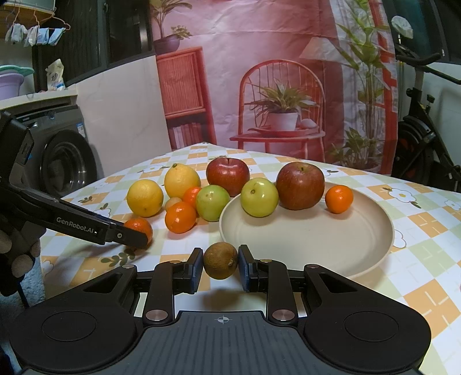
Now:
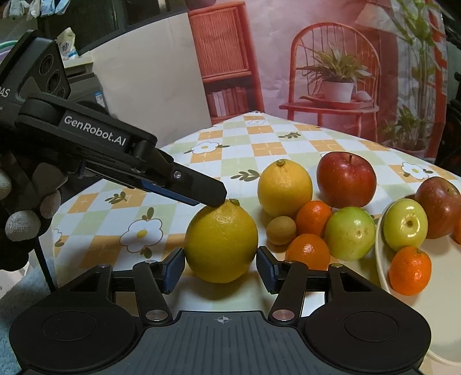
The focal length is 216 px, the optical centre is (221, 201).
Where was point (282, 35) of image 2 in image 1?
[232, 75]
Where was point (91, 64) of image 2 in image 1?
[75, 96]
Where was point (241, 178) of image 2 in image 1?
hidden
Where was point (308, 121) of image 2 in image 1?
[256, 149]
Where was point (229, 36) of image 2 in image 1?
[187, 79]
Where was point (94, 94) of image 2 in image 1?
[76, 125]
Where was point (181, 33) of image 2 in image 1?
[153, 73]
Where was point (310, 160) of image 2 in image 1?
hidden
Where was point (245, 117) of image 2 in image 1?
[192, 147]
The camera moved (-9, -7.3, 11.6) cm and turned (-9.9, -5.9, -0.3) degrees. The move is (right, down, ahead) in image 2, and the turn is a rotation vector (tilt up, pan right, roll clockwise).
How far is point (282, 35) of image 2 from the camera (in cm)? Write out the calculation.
In image 1: (232, 75)
Lens distortion: too large to triangulate
Depth ≈ 57.6 cm
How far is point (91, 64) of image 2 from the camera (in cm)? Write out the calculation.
In image 1: (75, 96)
Lens distortion: too large to triangulate
Depth ≈ 89.9 cm
